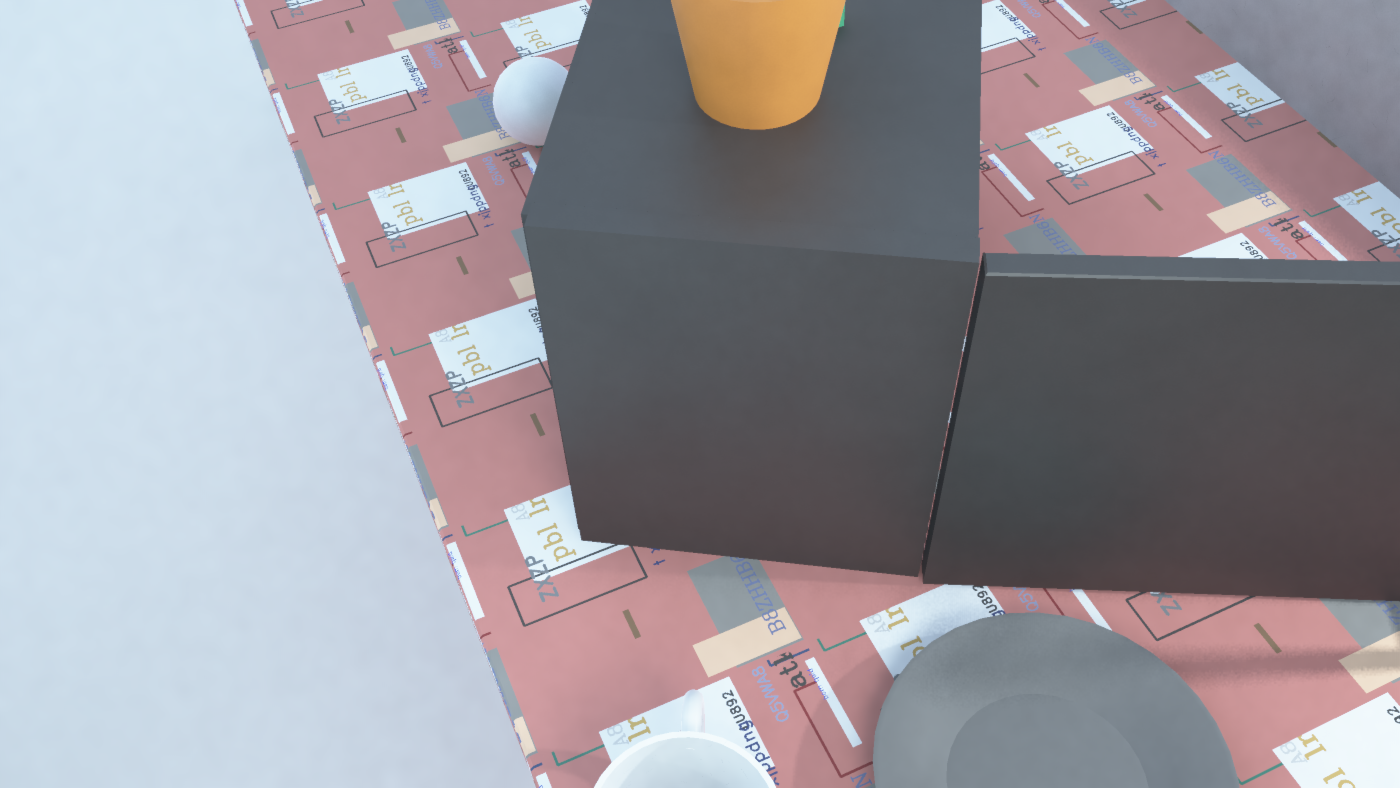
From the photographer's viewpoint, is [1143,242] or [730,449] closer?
[730,449]

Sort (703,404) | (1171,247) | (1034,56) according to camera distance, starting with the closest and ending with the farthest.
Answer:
1. (703,404)
2. (1171,247)
3. (1034,56)

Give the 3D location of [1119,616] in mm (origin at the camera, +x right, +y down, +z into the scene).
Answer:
(240, 127, 745)

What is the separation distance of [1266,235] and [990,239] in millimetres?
197

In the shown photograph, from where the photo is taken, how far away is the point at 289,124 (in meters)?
1.045

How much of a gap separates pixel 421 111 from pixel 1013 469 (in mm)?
606

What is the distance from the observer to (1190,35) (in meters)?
1.086

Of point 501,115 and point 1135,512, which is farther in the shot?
point 501,115

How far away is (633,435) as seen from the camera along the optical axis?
69.7 centimetres

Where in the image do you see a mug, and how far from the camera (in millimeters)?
[686, 759], 634 millimeters

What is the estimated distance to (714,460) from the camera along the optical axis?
704 mm

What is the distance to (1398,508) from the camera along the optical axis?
2.209 ft

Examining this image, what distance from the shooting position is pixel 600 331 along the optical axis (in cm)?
63.4

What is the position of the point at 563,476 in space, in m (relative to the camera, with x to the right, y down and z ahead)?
(-0.086, 0.052, 0.818)

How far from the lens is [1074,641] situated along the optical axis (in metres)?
0.715

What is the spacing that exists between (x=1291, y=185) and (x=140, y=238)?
1653mm

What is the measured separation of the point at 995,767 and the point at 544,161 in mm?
390

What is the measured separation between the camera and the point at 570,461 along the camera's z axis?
72.4 centimetres
